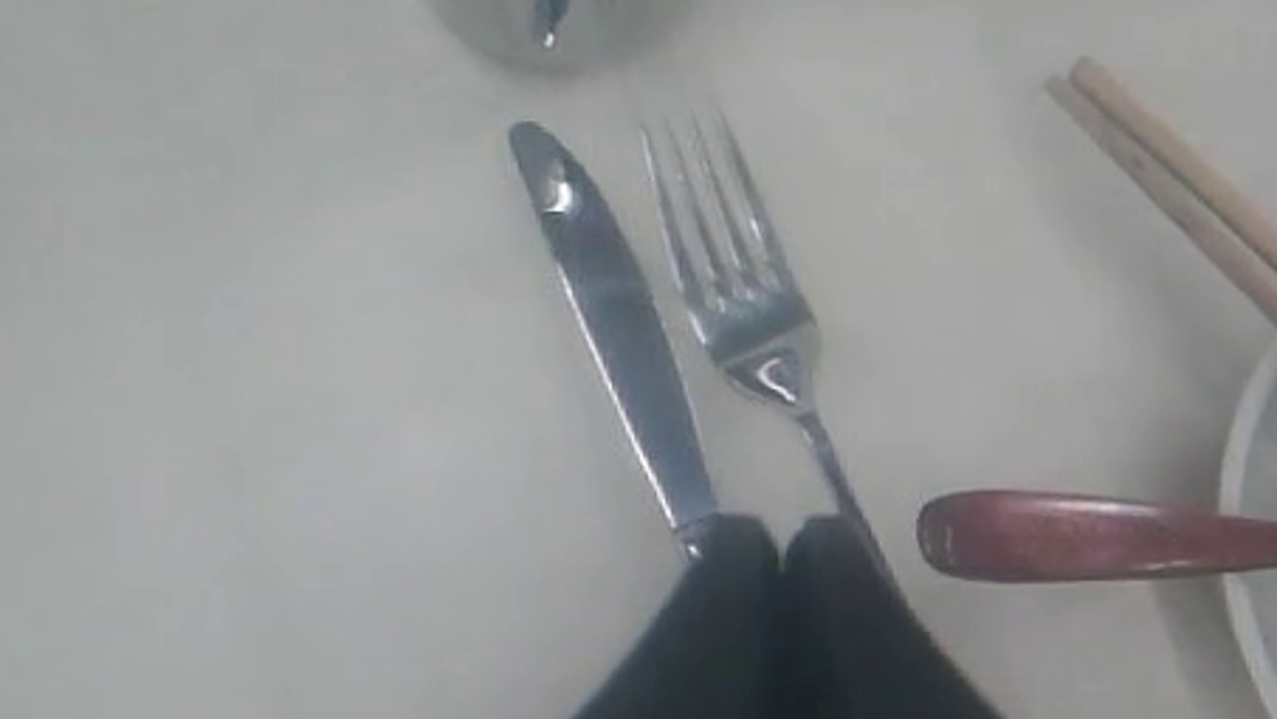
**Question:** width of the knife? [cm] Digits only.
**Answer:** 1.7

**Question:** In the real world, how long is the knife? [cm] Digits only.
**Answer:** 10.1

